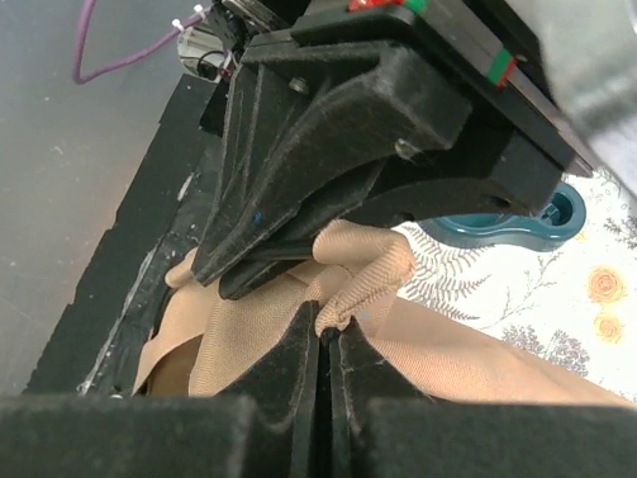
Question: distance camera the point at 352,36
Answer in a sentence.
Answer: The depth of the point at 352,36 is 4.1 inches.

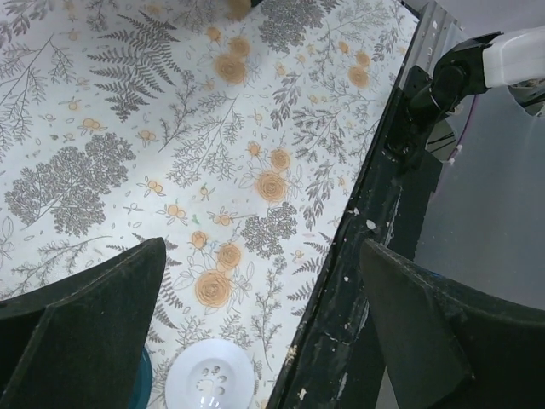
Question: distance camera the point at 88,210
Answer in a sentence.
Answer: The depth of the point at 88,210 is 13.5 inches.

